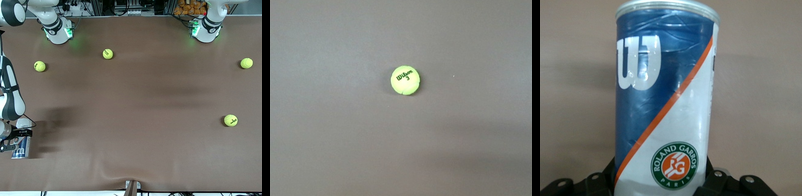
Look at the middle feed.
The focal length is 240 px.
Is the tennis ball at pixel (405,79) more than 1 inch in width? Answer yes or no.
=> yes
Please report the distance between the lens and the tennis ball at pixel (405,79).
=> approximately 54.1 centimetres
